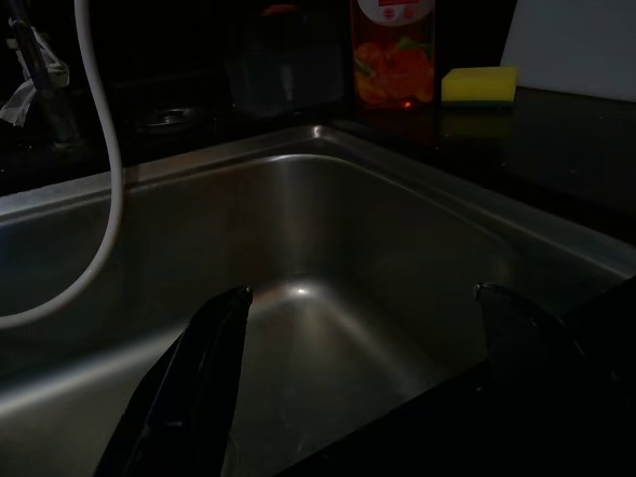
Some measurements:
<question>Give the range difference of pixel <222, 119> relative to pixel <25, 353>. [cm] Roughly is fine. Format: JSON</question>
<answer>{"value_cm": 7}</answer>
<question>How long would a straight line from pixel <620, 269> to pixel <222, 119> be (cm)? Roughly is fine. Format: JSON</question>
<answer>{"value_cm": 41}</answer>
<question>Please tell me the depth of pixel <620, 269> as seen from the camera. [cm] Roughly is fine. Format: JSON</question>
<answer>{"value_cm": 23}</answer>
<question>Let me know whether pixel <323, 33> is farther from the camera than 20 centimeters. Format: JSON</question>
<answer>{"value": true}</answer>
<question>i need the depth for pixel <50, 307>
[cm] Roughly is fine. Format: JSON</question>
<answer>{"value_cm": 38}</answer>
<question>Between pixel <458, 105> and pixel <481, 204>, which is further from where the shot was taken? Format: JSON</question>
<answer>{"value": "pixel <458, 105>"}</answer>
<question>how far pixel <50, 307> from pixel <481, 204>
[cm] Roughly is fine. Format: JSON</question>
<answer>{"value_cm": 37}</answer>
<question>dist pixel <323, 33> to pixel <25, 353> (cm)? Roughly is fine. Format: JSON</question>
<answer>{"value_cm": 45}</answer>
